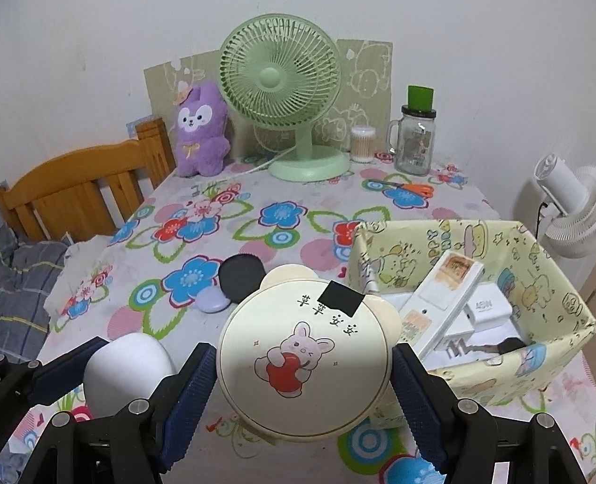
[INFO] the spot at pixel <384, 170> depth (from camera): 23.0 inches
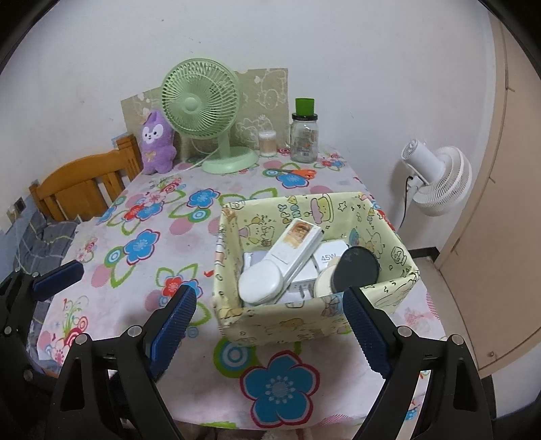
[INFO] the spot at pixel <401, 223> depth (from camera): 28.7 inches
